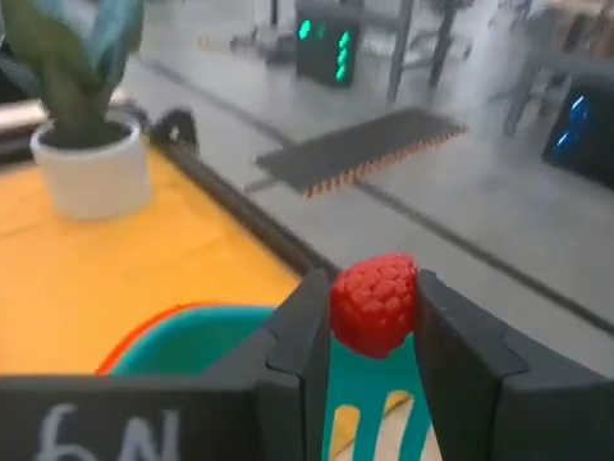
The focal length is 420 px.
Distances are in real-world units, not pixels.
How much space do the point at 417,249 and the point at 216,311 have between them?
1.63 meters

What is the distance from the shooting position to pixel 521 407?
5.1 cm

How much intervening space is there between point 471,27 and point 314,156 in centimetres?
276.5

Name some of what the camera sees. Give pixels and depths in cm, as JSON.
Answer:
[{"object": "tupperware", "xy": [189, 334], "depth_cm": 21.4}, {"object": "red berry", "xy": [372, 305], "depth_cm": 9.6}]

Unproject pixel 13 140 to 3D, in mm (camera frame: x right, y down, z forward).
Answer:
(-356, -110, 514)

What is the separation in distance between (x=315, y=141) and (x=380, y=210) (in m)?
0.74

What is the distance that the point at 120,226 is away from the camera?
0.41m

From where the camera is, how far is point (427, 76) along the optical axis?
3615mm

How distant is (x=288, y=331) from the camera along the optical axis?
0.242ft

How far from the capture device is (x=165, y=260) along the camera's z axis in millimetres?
379

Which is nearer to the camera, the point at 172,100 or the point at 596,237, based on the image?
the point at 596,237

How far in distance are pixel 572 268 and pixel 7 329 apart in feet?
6.38

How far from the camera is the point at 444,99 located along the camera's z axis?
3.22m

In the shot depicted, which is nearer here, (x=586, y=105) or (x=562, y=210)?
(x=562, y=210)

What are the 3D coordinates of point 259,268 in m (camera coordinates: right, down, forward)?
(-0.043, 0.034, 0.380)

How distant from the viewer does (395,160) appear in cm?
237.5

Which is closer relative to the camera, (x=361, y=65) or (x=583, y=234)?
(x=583, y=234)

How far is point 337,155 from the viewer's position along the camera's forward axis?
2373 millimetres
